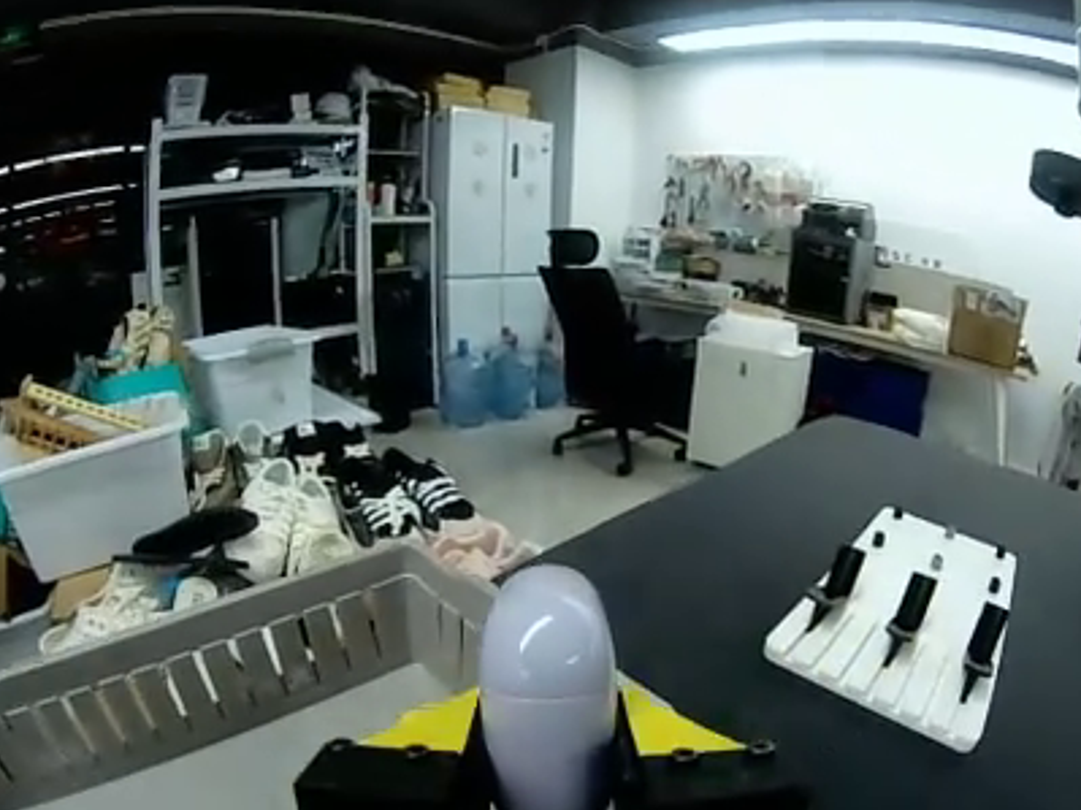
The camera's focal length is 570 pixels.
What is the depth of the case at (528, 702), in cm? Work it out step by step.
True size ≈ 2.4 cm
Endpoints: (480, 702), (619, 702)
Size in pixels = 619 − 480 = 139 px
Distance from the camera = focal length × true size ÷ size in pixels = 570 × 2.4 ÷ 139 = 9.8 cm
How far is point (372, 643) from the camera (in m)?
0.308
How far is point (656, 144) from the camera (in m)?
3.628
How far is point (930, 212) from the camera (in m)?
2.423
